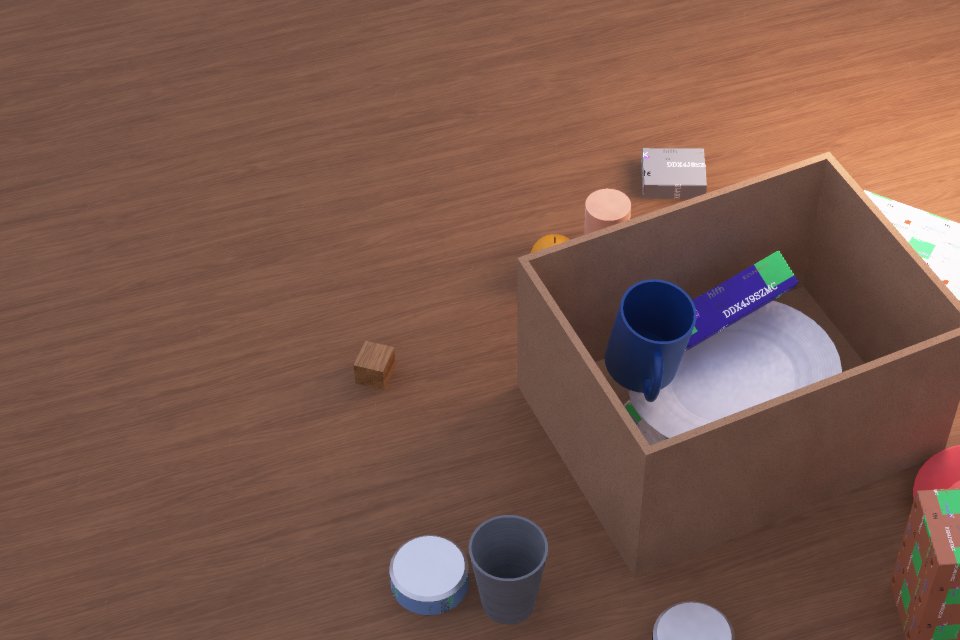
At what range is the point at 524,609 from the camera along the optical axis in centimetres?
182.9

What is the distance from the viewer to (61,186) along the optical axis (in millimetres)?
2309

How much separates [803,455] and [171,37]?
1.171 m

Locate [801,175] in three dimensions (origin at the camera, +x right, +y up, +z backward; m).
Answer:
(0.372, 0.167, -2.003)

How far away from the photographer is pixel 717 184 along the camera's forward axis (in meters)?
2.292

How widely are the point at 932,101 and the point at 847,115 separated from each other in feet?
0.406

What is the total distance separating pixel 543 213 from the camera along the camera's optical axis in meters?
2.261

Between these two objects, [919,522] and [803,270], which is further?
[803,270]

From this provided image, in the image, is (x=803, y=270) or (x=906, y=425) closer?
(x=906, y=425)

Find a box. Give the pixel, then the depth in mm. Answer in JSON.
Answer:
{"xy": [741, 296], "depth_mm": 1966}

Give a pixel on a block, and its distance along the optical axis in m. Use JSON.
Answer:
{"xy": [374, 365], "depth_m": 2.048}

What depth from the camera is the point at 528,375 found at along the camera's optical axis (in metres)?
2.011

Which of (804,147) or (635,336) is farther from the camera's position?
(804,147)

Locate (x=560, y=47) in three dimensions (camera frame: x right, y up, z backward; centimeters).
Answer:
(11.5, 39.1, -248.4)

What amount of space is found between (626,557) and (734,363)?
0.866ft

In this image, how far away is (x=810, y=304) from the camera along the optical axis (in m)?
2.143

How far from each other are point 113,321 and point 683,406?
71.8cm

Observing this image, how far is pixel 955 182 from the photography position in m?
2.287

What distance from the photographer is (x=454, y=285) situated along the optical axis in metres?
2.178
